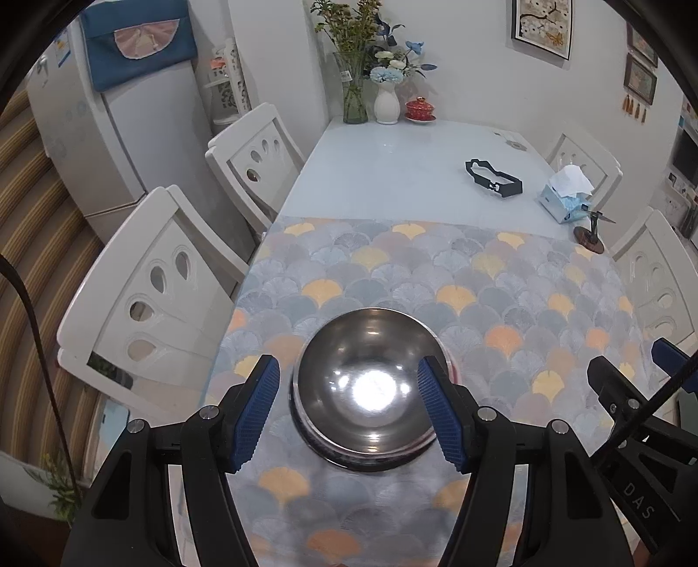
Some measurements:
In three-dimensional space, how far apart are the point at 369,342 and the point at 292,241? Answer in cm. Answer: ~28.3 centimetres
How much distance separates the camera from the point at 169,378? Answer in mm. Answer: ~371 millimetres
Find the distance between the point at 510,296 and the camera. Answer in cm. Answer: ~35.0 centimetres
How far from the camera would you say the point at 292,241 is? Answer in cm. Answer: ~44.8 centimetres
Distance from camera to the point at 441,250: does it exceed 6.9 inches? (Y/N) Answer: Y
